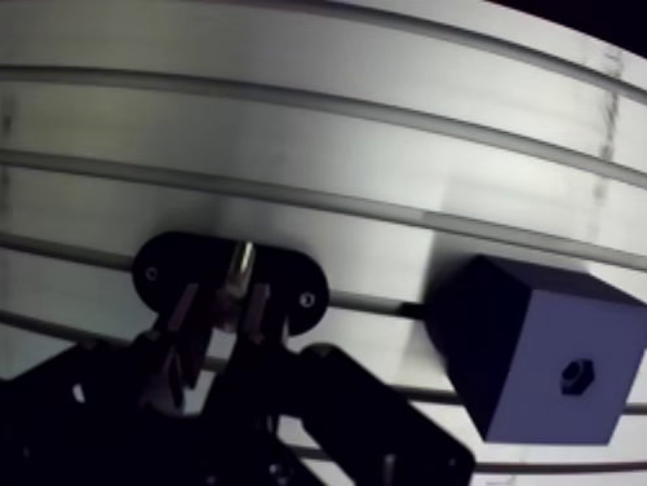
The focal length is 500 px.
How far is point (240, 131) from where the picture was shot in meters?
0.24

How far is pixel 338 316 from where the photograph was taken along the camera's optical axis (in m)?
0.27

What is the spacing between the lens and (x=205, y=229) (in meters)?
0.26

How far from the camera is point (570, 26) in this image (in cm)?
23.6

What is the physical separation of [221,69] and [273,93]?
0.03 metres

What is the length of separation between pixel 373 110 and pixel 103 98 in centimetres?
14.4

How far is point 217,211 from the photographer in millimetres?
253

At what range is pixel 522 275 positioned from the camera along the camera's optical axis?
0.709 feet

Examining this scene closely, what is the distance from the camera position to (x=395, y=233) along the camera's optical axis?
25.7 centimetres

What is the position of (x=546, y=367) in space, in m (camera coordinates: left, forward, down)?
(-0.098, 0.197, 0.054)

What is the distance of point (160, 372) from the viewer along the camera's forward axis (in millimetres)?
120

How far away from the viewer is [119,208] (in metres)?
0.25

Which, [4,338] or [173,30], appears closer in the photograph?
[173,30]

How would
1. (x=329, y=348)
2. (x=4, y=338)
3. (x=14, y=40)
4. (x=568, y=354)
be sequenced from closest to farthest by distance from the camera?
(x=329, y=348) → (x=568, y=354) → (x=14, y=40) → (x=4, y=338)

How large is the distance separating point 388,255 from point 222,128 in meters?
0.11

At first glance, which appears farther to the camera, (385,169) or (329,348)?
(385,169)

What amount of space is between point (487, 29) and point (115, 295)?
25.1 cm

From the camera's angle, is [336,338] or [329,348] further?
[336,338]

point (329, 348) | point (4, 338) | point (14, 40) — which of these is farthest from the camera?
point (4, 338)

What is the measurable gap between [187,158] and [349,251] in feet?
0.32

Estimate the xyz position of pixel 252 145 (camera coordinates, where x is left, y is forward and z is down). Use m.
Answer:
(0.036, 0.246, -0.049)

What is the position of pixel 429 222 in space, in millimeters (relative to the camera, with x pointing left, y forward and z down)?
(-57, 264, -11)

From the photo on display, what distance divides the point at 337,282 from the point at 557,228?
12.8 cm
